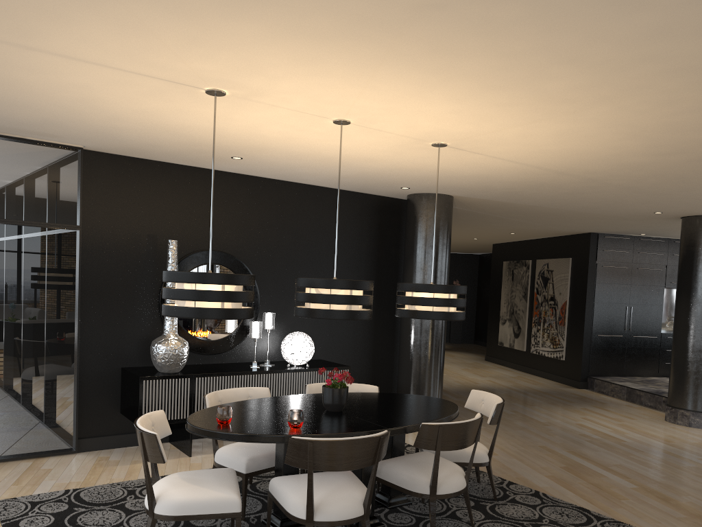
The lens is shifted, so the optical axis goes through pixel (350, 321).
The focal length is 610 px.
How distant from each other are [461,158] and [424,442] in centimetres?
249

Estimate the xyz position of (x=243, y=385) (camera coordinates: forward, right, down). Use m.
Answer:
(5.80, -1.03, 0.61)

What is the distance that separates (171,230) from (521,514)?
404 cm

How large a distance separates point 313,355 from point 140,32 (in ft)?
15.0

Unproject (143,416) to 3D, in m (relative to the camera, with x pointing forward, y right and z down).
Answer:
(3.62, -1.24, 0.57)

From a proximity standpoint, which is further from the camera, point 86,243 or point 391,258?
point 391,258

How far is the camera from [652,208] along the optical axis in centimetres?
734

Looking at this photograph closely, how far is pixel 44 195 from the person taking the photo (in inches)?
205

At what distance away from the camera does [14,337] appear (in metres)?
5.16

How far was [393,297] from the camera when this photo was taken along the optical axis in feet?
24.8

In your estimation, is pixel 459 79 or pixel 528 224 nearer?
pixel 459 79

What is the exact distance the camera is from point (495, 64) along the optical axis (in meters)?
2.92

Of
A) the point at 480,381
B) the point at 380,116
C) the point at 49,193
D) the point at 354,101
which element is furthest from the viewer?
the point at 480,381

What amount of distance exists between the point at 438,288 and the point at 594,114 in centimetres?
150

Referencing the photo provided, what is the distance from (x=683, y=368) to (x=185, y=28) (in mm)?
7566

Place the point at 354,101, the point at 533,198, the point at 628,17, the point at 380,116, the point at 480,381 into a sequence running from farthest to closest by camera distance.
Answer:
1. the point at 480,381
2. the point at 533,198
3. the point at 380,116
4. the point at 354,101
5. the point at 628,17

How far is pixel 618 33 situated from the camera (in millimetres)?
2514

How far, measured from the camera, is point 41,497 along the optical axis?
436 cm

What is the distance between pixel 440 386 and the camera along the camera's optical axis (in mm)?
7216

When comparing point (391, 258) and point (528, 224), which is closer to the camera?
point (391, 258)

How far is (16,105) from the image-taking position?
13.3ft

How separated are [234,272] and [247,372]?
1118 mm

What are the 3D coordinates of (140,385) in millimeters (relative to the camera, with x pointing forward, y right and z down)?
(5235, -1818, 557)
